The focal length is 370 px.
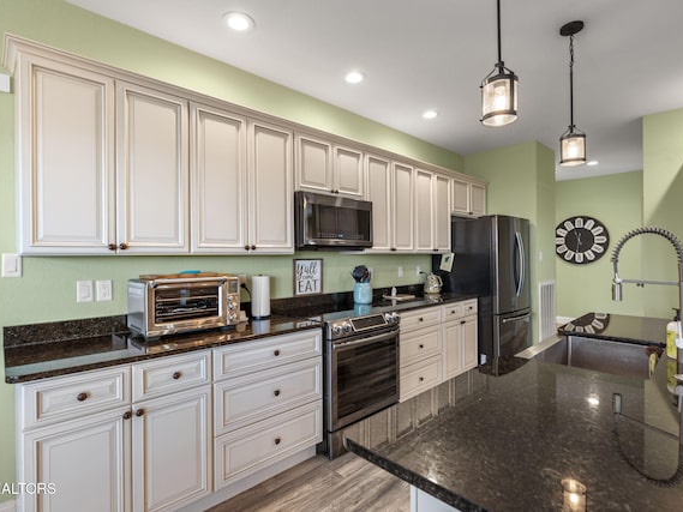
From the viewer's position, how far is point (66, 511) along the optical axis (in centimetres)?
150

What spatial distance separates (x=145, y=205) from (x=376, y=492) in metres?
2.13

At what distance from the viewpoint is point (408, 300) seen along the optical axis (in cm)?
359

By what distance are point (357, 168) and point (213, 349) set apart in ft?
6.69

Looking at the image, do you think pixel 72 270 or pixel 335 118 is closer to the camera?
pixel 72 270

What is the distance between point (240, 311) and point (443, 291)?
2.70 m

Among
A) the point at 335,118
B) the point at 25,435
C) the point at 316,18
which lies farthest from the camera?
the point at 335,118

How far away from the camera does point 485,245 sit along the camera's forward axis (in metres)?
3.95

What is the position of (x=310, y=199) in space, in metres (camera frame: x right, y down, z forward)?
(-0.24, -0.43, 2.79)

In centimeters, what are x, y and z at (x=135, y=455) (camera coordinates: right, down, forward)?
(-96, 92, 166)

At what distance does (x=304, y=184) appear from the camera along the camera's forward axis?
2839 millimetres

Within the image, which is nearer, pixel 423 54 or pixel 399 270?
pixel 423 54

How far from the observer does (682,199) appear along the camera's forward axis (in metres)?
3.61

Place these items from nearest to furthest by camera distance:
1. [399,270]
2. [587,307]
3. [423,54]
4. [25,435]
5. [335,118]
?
1. [25,435]
2. [423,54]
3. [335,118]
4. [399,270]
5. [587,307]

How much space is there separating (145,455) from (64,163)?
147 centimetres

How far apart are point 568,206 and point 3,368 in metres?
7.96

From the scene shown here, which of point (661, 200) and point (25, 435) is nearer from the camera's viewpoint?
point (25, 435)

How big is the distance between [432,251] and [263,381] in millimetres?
2540

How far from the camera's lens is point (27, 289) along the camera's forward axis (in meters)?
1.84

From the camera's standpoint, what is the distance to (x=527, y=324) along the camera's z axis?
172 inches

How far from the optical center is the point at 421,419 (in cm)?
92

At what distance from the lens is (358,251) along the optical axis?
3.27 metres

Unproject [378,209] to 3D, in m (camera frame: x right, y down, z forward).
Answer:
(0.35, -0.44, 3.46)
